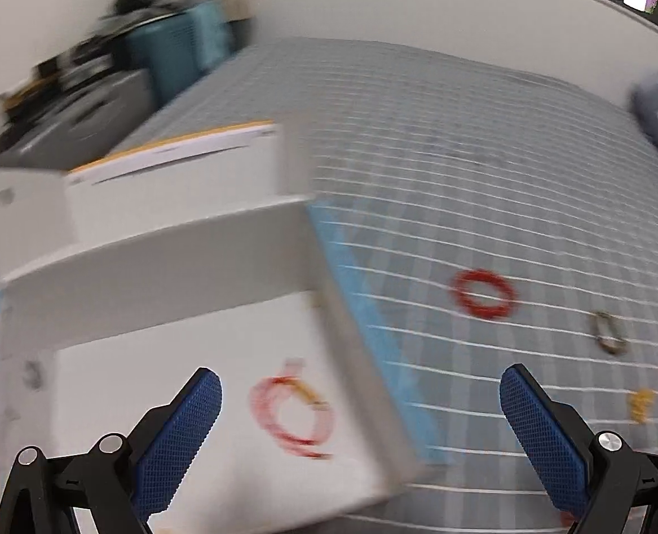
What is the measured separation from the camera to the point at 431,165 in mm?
580

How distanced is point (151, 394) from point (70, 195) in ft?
1.142

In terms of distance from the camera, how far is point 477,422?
0.887ft

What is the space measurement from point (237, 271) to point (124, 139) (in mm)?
643

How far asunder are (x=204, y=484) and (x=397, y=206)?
0.421 metres

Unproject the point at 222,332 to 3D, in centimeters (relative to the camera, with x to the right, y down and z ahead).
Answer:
(-11.0, 6.6, 34.1)

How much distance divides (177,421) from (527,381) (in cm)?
10.0

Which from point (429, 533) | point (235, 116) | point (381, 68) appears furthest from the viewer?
point (381, 68)

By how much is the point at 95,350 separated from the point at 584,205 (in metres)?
0.802

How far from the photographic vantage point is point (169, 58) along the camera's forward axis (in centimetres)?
79.1

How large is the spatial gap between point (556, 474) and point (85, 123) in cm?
93.4

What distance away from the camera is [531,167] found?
59.9cm

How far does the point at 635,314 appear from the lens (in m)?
0.335

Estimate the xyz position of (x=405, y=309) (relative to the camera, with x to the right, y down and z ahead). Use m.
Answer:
(0.080, 0.045, 0.357)

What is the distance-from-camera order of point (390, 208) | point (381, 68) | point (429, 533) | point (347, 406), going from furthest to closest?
1. point (381, 68)
2. point (390, 208)
3. point (347, 406)
4. point (429, 533)

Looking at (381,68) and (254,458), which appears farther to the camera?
(381,68)

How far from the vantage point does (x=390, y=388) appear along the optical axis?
0.194 meters

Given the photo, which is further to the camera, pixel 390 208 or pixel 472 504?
pixel 390 208

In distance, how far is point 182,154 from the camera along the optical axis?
1.499 feet

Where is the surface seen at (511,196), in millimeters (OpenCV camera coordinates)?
(305, -122, 521)

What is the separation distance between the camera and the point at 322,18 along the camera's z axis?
3.261ft

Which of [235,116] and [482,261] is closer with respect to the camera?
[482,261]

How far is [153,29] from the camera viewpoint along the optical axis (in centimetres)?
70.4
